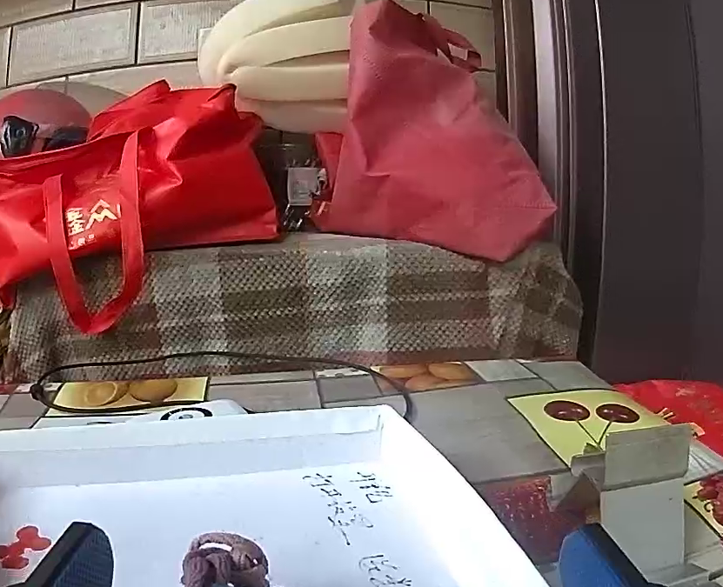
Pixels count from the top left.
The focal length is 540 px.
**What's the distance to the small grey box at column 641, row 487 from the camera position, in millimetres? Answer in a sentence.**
The depth is 235 mm.

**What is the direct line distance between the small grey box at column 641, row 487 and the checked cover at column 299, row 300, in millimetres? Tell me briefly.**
~460 mm

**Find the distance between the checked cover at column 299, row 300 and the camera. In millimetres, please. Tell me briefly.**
Estimated at 631 mm.

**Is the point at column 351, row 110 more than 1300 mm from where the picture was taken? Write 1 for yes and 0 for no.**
0

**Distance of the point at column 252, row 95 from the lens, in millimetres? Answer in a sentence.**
I'd estimate 697 mm.

